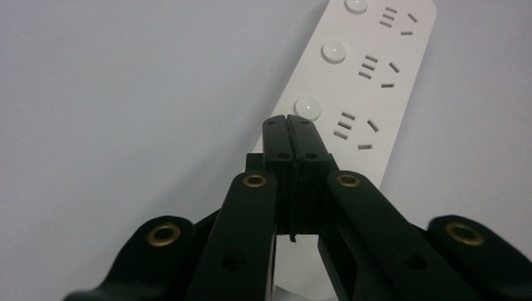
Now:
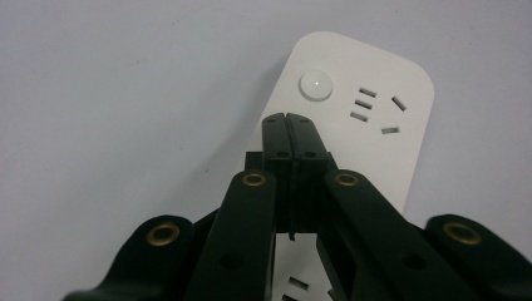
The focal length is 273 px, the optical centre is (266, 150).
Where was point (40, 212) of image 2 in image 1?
[149, 93]
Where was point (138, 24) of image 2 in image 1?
out of view
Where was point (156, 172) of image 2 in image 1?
[233, 70]
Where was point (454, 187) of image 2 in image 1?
[450, 90]
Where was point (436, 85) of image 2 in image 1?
[437, 23]
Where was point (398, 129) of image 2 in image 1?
[412, 34]
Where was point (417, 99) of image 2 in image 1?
[425, 17]
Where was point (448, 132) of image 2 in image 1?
[446, 54]
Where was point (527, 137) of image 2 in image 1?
[503, 60]
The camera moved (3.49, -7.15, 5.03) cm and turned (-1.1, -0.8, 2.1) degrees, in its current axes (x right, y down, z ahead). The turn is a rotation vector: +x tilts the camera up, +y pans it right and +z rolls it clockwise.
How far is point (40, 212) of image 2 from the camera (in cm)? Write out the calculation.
Match in image 1: (149, 93)
Lens distortion: small
Without the rotation = (149, 93) rotated by (1.1, 0.8, -2.1) degrees = (151, 92)
Disparity in y = 92 − 212 = -120 px
Pixels from centre = 92 − 150 = -58 px
Depth = (focal length × move down − pixels from centre × move ahead) / disparity = (273 × (-7.15) − (-58) × 5.03) / (-120) = (-1951.95 − (-291.74)) / (-120) = -1660.21 / (-120) = 13.8 cm
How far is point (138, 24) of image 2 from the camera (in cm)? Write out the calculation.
Match in image 1: out of view, so can't triangulate
Depth by eye ≈ 17.1 cm
